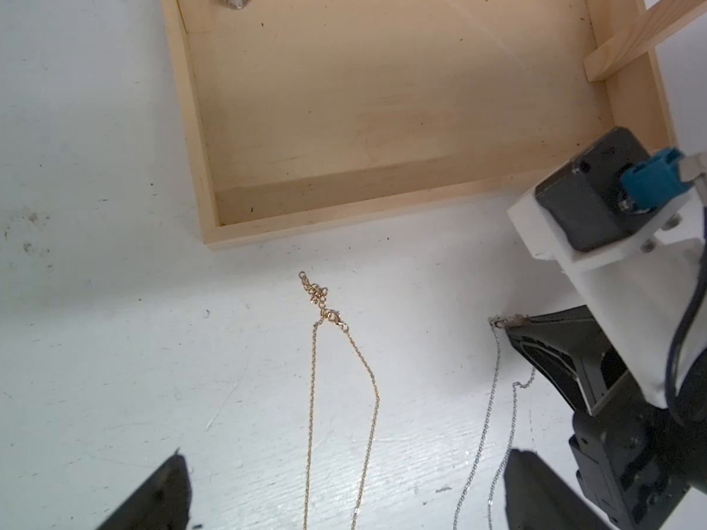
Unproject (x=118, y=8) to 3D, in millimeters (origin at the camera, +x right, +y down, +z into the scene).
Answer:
(-132, -135, 218)

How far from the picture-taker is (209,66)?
0.737 feet

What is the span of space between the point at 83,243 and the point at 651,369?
262 mm

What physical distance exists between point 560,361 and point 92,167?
273mm

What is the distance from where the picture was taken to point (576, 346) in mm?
189

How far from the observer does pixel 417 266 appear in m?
0.250

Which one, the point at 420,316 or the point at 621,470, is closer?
the point at 621,470

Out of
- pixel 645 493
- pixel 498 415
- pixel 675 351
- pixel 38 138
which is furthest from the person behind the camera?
pixel 498 415

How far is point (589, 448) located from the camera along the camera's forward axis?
0.526ft

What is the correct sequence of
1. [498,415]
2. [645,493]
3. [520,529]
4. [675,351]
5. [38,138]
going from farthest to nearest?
[498,415] → [38,138] → [645,493] → [675,351] → [520,529]

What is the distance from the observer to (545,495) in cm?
7.9

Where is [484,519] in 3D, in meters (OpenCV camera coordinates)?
(0.081, 0.146, 0.250)

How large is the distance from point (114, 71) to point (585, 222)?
24.4cm

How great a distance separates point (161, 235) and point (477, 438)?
0.719ft

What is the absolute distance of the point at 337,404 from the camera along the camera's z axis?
0.233 m

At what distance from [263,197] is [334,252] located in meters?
0.051

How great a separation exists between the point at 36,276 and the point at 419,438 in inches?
8.84

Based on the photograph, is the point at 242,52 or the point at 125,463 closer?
the point at 125,463

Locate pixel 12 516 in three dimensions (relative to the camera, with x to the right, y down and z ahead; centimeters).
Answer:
(-16.3, 11.2, 19.5)

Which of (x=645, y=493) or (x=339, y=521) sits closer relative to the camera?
(x=645, y=493)

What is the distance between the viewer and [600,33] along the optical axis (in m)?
0.285

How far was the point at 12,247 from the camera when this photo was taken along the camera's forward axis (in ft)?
0.657

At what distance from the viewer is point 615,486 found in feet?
0.523
